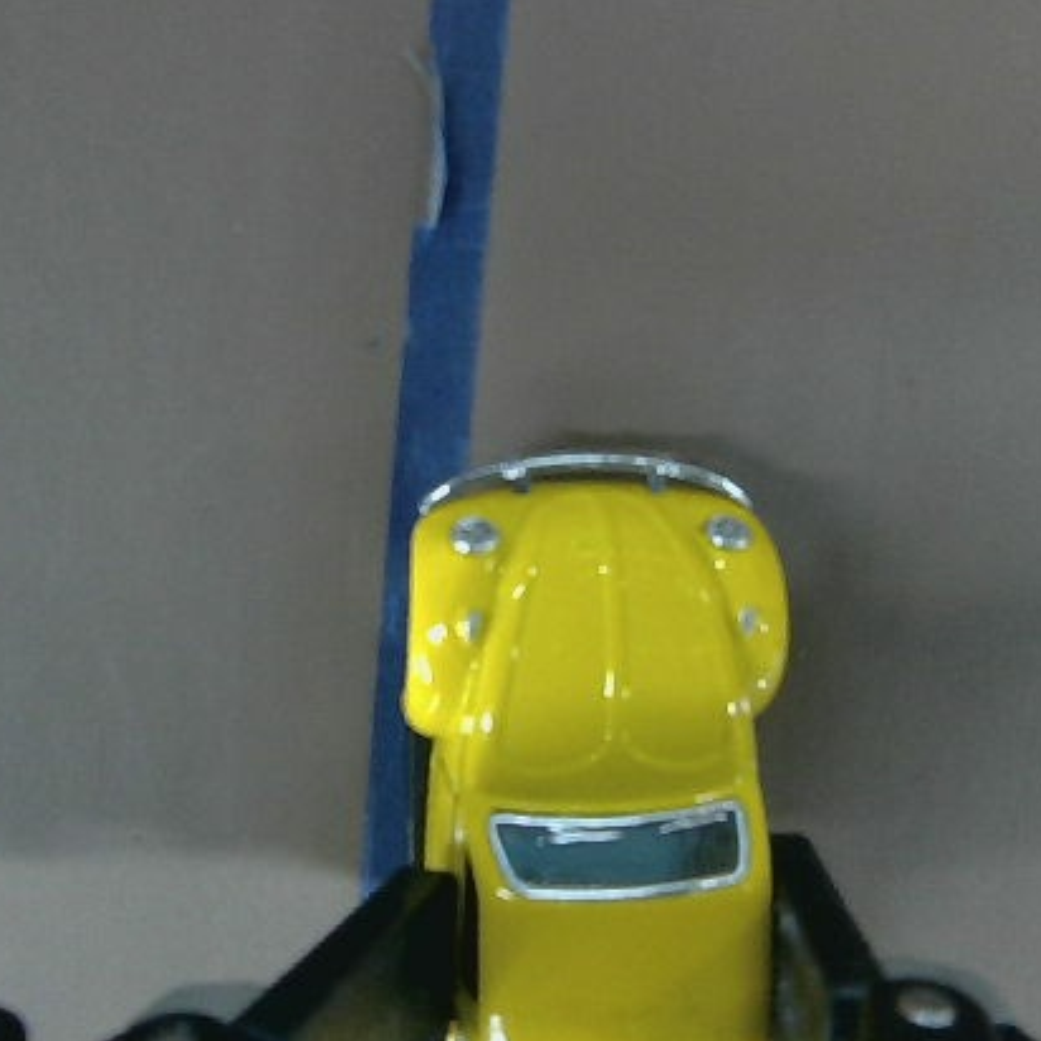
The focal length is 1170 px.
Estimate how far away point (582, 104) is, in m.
0.150
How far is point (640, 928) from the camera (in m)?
0.124
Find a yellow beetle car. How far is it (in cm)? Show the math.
Position in the image: (600, 595)
Edges: (428, 769), (756, 769)
Apparent size = 756 - 428 = 328 px
Actual size ≈ 3.9 cm
Distance = focal length × actual size / apparent size = 1170 × 3.9 / 328 = 13.9 cm
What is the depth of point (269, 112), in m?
0.147
